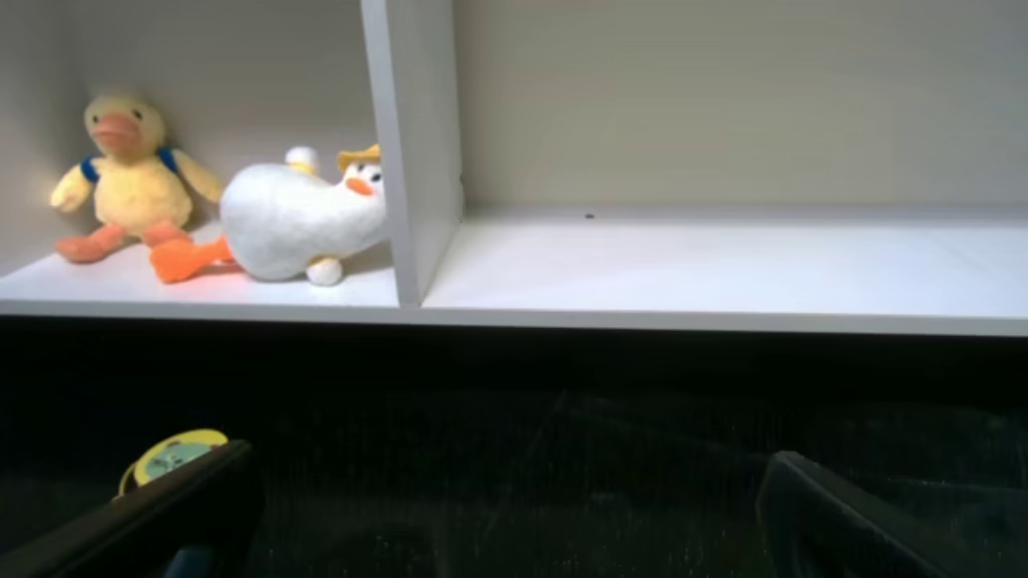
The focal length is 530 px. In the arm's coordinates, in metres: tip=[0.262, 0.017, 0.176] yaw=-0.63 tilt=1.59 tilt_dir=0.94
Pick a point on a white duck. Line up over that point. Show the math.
White duck: pixel (297, 217)
Going straight down, the gripper lands: below the image
Error right in the image ≈ -0.141 m
Error up in the image ≈ 0.241 m
Image right, in the arm's axes = (cos(yaw), sin(yaw)) = (cos(-0.63), sin(-0.63)) = (0.808, -0.589)
Image up, in the arm's axes = (-sin(yaw), cos(yaw)) = (0.589, 0.808)
Move = error right · image right + error up · image up = -0.141 · (0.808, -0.589) + 0.241 · (0.589, 0.808) = (0.028, 0.278) m
New position = tip + move = (0.262, 0.017) + (0.028, 0.278) = (0.290, 0.295) m
Length of the move = √(0.028² + 0.278²) = 0.279 m
Lined up before moving (within 0.02 m)? 0.279 ≥ 0.02, so no
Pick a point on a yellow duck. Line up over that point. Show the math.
Yellow duck: pixel (124, 174)
Going straight down, the gripper lands: below the image
Error right in the image ≈ -0.303 m
Error up in the image ≈ 0.316 m
Image right, in the arm's axes = (cos(yaw), sin(yaw)) = (cos(-0.63), sin(-0.63)) = (0.808, -0.589)
Image up, in the arm's axes = (-sin(yaw), cos(yaw)) = (0.589, 0.808)
Move = error right · image right + error up · image up = -0.303 · (0.808, -0.589) + 0.316 · (0.589, 0.808) = (-0.059, 0.434) m
New position = tip + move = (0.262, 0.017) + (-0.059, 0.434) = (0.203, 0.451) m
Length of the move = √((-0.059)² + 0.434²) = 0.438 m
Lined up before moving (within 0.02 m)? 0.438 ≥ 0.02, so no
